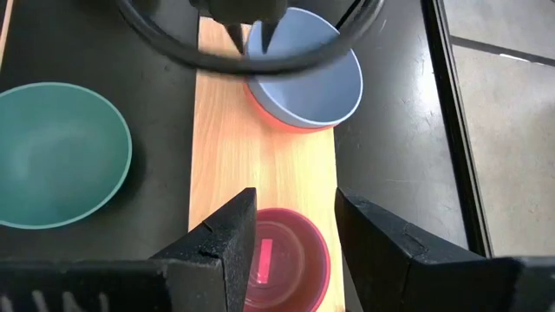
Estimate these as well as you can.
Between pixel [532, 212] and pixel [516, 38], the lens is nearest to pixel [532, 212].
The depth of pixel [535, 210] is 1.72 metres.
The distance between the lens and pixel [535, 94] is 1.96 metres.
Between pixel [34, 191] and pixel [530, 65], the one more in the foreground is pixel [34, 191].
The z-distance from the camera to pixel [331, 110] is 0.36 metres.
